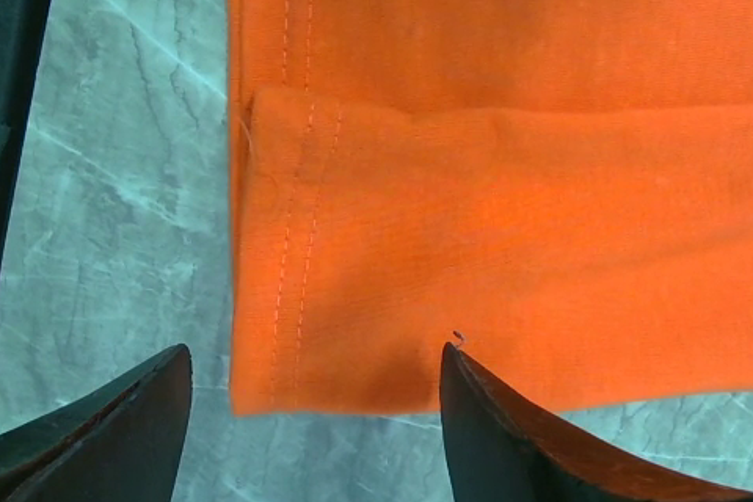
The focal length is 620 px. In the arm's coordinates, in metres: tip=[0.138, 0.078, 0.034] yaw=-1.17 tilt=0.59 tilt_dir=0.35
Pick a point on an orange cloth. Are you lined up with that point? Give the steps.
Orange cloth: pixel (529, 132)
Where the gripper would land: (312, 329)
Offset right in the image ≈ 0.057 m
Offset up in the image ≈ 0.053 m
Image right, in the arm's axes = (cos(yaw), sin(yaw)) = (cos(-1.17), sin(-1.17)) = (0.390, -0.921)
Image up, in the arm's axes = (-sin(yaw), cos(yaw)) = (0.921, 0.390)
Move = offset right · image right + offset up · image up = 0.057 · (0.390, -0.921) + 0.053 · (0.921, 0.390) = (0.071, -0.032) m
Goal = tip + move = (0.138, 0.078) + (0.071, -0.032) = (0.209, 0.046) m
Distance to move = √(0.071² + (-0.032)²) = 0.078 m
Lined up (within 0.02 m)? 0.078 ≥ 0.02, so no
